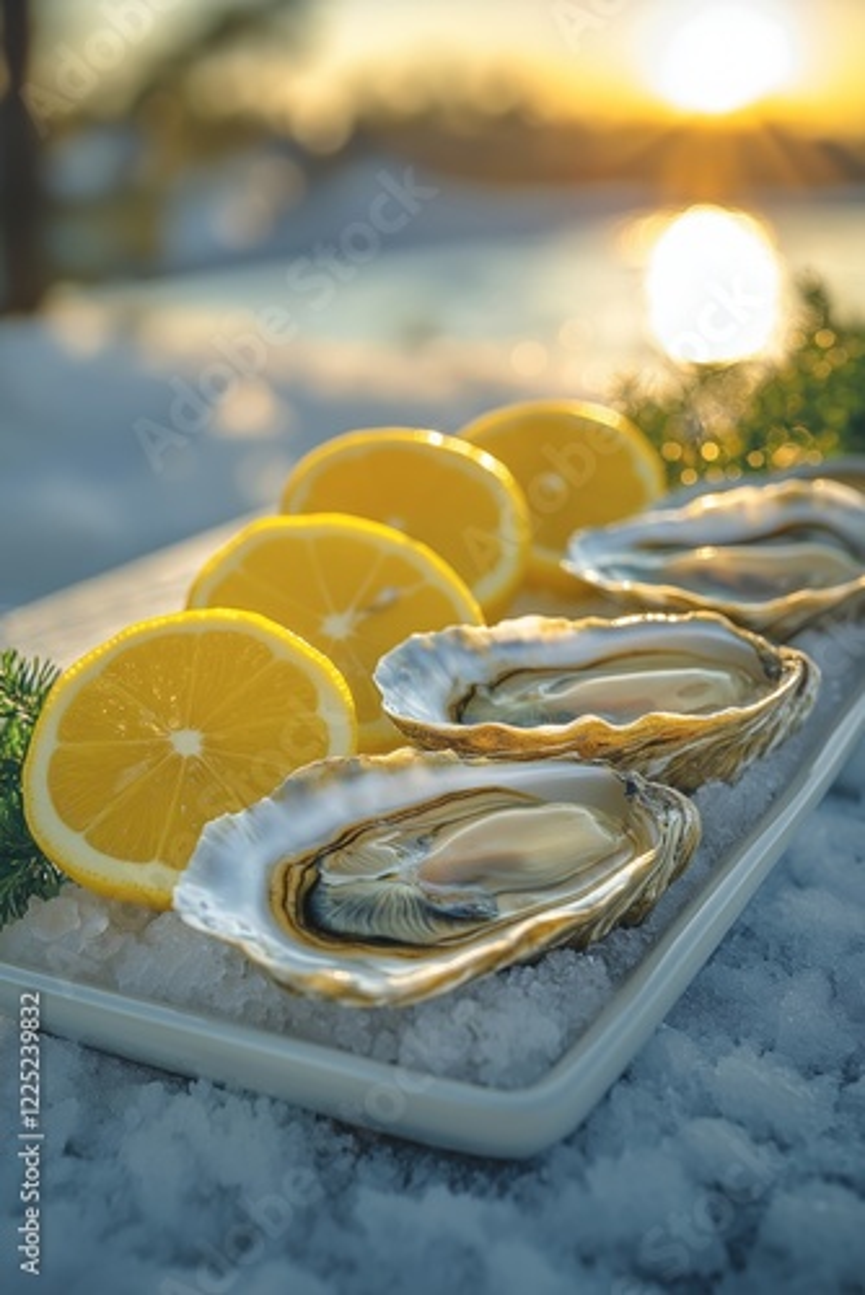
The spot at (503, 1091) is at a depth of 361 mm.
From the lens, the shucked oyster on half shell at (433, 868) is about 413 mm away.
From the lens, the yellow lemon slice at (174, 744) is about 435 mm away.
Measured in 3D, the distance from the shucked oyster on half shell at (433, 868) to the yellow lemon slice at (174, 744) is 58 mm.
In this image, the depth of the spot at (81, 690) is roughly 441 mm.
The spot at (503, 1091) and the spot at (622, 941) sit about 48 mm from each other.
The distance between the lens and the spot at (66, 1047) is 396 mm.
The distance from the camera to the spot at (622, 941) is 400 mm.
